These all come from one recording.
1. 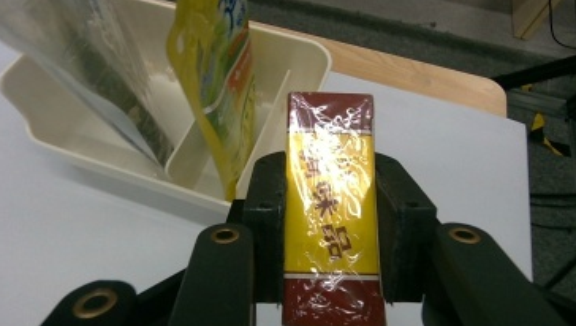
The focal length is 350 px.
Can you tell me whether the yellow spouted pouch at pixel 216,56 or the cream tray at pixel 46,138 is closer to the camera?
the yellow spouted pouch
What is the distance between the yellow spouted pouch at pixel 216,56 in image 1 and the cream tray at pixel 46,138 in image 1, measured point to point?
21.0 centimetres
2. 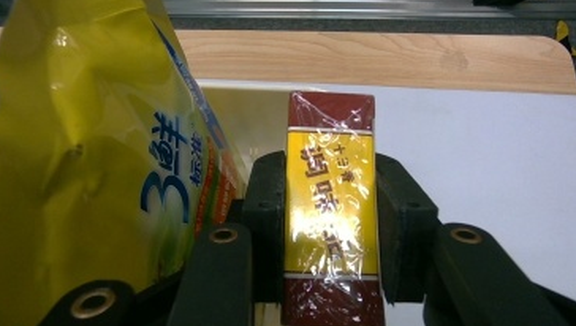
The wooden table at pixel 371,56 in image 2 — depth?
32.0 centimetres
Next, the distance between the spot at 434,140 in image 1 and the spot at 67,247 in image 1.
35.0 centimetres
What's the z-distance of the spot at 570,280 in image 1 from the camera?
87.1 centimetres
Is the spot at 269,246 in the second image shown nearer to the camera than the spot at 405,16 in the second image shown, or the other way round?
the spot at 269,246 in the second image shown
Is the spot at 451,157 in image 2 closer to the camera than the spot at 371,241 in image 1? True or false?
false
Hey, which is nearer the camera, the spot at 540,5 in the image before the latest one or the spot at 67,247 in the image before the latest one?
the spot at 67,247 in the image before the latest one
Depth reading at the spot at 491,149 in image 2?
25.8 centimetres
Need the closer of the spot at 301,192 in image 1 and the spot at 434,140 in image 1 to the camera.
the spot at 301,192 in image 1
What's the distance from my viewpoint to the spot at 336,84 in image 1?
37.8 centimetres
